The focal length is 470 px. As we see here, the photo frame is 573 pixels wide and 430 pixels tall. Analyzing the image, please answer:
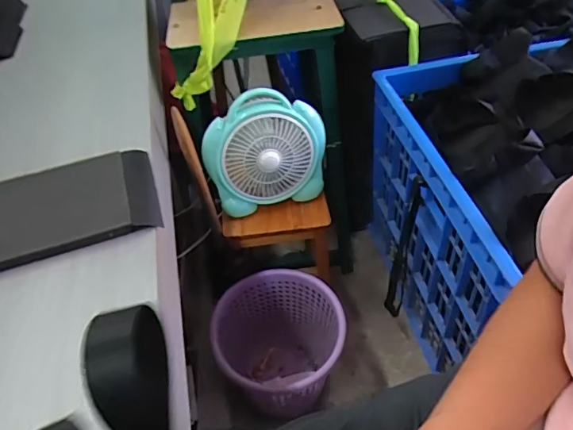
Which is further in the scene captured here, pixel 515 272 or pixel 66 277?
pixel 515 272

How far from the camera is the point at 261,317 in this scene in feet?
3.659

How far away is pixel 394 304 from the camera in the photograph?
1179 millimetres

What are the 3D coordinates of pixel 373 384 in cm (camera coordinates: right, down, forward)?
(21.2, 41.3, 115.6)

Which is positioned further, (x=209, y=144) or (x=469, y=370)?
(x=209, y=144)

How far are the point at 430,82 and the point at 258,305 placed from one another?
63.0cm

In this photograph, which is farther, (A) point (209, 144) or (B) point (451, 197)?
(A) point (209, 144)

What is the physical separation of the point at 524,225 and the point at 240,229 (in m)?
0.523

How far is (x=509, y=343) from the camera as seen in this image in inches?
13.83

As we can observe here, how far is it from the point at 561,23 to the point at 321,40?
2.597 feet

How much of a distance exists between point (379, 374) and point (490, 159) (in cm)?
64.2

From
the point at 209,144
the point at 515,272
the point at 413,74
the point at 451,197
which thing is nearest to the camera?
the point at 515,272

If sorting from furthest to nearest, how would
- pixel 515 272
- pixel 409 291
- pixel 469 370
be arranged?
pixel 409 291
pixel 515 272
pixel 469 370

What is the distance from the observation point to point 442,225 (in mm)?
870

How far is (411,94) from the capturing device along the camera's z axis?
1.064 metres

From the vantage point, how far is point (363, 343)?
1.250 meters

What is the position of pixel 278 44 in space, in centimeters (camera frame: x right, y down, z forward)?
(-1.6, -33.0, 91.5)

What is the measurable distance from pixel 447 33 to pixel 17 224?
999 millimetres

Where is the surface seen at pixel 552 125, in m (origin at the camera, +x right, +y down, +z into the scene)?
(0.494, -0.166, 0.879)

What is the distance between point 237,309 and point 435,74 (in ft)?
2.203

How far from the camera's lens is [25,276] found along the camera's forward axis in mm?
524

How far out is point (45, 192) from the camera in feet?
2.128

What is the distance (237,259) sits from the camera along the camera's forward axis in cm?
106.6
